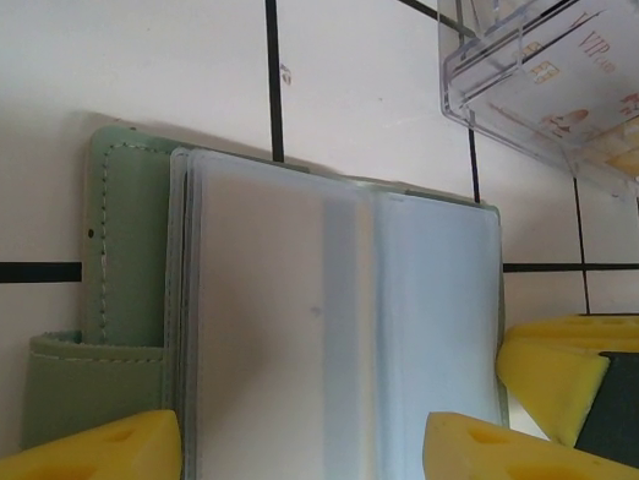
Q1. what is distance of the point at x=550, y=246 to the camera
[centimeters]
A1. 23.7

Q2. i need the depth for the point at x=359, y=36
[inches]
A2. 6.4

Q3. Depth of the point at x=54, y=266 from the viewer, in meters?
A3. 0.093

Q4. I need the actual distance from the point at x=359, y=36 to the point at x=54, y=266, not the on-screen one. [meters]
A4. 0.120

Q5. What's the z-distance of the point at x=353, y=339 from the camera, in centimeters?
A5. 13.1

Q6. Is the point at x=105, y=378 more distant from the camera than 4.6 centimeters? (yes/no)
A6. Yes.

